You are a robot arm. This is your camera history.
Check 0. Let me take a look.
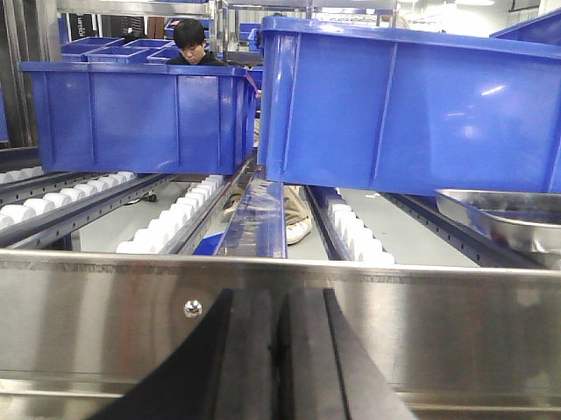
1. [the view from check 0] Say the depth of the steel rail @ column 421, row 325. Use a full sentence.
The steel rail @ column 421, row 325 lies at roughly 213 mm from the camera.
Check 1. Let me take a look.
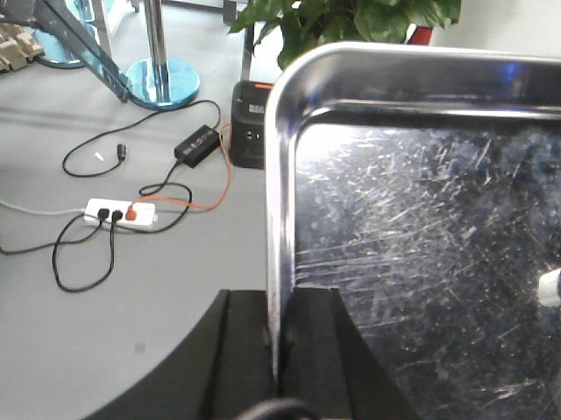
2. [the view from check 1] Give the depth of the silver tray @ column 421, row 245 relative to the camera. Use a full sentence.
The image puts the silver tray @ column 421, row 245 at a depth of 193 mm.
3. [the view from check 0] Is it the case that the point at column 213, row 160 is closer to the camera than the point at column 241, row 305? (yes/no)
no
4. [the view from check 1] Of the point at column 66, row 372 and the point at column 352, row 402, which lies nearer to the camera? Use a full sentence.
Between the point at column 66, row 372 and the point at column 352, row 402, the one more in the foreground is the point at column 352, row 402.
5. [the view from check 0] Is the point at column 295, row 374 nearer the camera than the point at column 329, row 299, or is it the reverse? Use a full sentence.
Of the two, the point at column 295, row 374 and the point at column 329, row 299, the one nearest the camera is the point at column 295, row 374.
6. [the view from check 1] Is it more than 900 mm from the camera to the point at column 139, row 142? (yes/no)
yes
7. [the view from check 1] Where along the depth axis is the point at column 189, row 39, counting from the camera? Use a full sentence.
The camera sees the point at column 189, row 39 at a depth of 2032 mm.
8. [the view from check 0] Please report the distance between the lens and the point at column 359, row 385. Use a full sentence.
Along the camera's viewing axis, the point at column 359, row 385 is 72 mm out.
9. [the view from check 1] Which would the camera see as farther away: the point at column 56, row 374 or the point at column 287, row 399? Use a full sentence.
Of the point at column 56, row 374 and the point at column 287, row 399, the more remote from the camera is the point at column 56, row 374.
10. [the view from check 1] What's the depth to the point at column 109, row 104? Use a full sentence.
The image puts the point at column 109, row 104 at a depth of 1708 mm.
